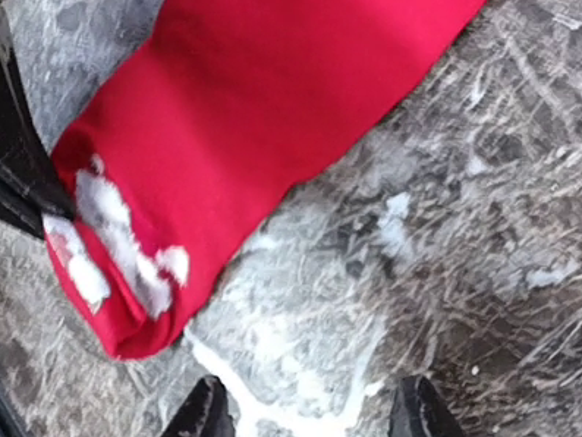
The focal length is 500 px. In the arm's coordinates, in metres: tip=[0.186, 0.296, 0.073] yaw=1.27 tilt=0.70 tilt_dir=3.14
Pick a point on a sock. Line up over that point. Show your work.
Sock: pixel (285, 49)
Going straight down, the gripper lands at: (368, 341)
Offset right in the picture ≈ -0.023 m
Offset up in the picture ≈ 0.088 m
Picture right, in the arm's axes = (cos(yaw), sin(yaw)) = (cos(1.27), sin(1.27)) = (0.296, 0.955)
Picture up, in the arm's axes = (-sin(yaw), cos(yaw)) = (-0.955, 0.296)
Move = offset right · picture right + offset up · picture up = -0.023 · (0.296, 0.955) + 0.088 · (-0.955, 0.296) = (-0.091, 0.004) m
New position = tip + move = (0.186, 0.296) + (-0.091, 0.004) = (0.095, 0.300) m
Distance to move = √((-0.091)² + 0.004²) = 0.091 m
Lined up before the move (within 0.02 m)? 0.091 ≥ 0.02, so no
